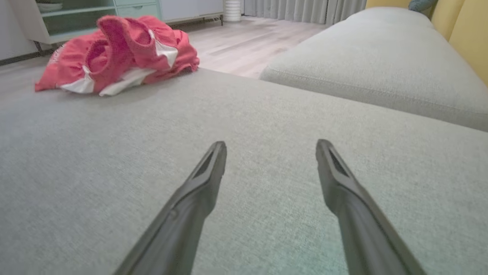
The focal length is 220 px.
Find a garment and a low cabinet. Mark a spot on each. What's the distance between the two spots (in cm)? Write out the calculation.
Garment: pixel (117, 54), depth ≈ 31.1 cm
Low cabinet: pixel (113, 2), depth ≈ 181.0 cm
Offset in the image plane ≈ 143.2 cm
Depth offset = 181.0 - 31.1 = 149.9 cm
Straight-line distance = √(offset in the image plane² + depth offset²) = √(143.2² + 149.9²) = 207.3 cm
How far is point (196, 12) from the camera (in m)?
2.611
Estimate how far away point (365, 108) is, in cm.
32.2
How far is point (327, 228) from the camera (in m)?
0.148
